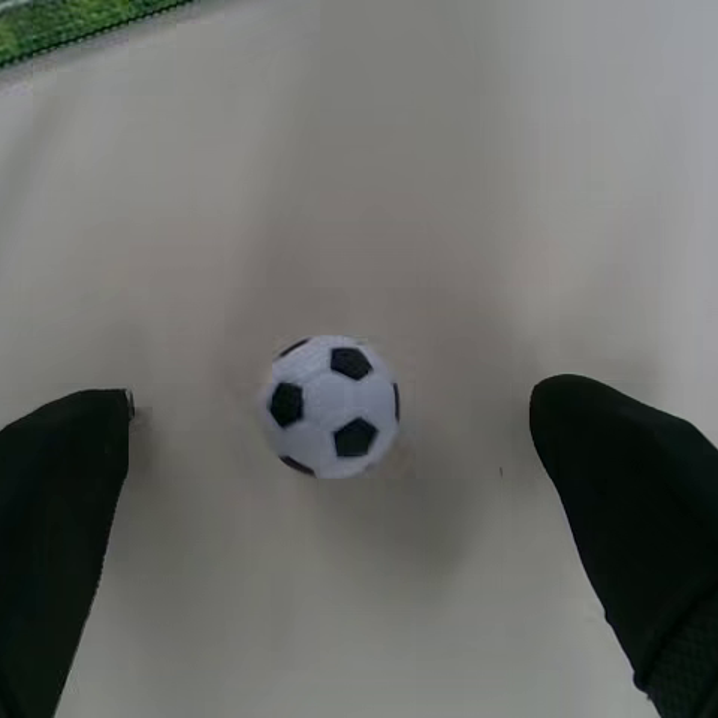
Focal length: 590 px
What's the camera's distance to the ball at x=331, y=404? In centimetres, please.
9.3 centimetres.

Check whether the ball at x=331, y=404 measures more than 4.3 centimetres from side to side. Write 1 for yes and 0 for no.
0

